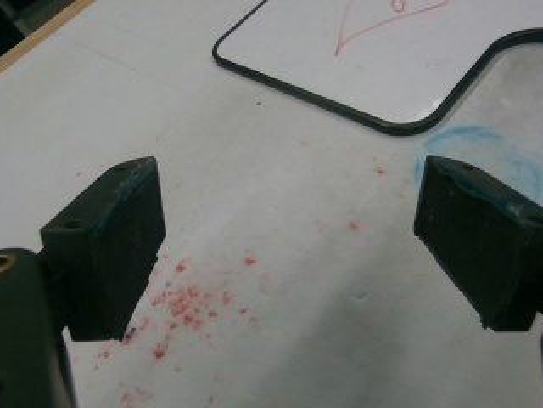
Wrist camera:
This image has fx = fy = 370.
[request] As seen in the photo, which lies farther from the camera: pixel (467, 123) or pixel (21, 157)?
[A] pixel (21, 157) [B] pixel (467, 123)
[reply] A
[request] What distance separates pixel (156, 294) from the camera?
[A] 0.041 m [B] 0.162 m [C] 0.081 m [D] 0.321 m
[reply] B
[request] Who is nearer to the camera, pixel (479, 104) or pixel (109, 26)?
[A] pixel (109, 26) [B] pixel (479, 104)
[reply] B
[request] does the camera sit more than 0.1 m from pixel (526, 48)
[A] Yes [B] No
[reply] A
